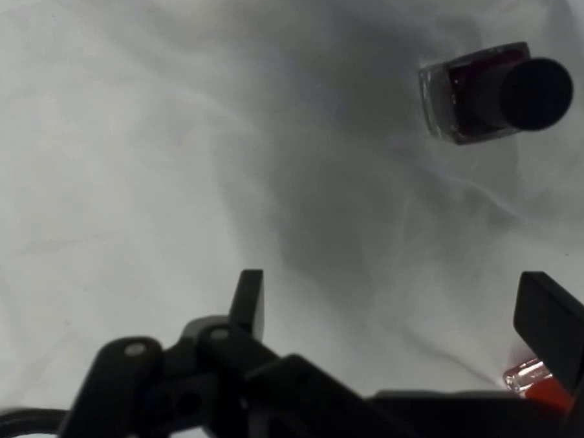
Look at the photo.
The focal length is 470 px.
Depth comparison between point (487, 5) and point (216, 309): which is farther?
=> Point (216, 309) is further.
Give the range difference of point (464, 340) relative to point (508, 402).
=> Close to 12.1 cm.
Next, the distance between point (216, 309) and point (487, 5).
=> Close to 17.2 cm.
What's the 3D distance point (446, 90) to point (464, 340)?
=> Estimated: 11.8 cm.
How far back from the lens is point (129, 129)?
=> 20.7 cm.
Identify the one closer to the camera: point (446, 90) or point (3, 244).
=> Should be point (446, 90).
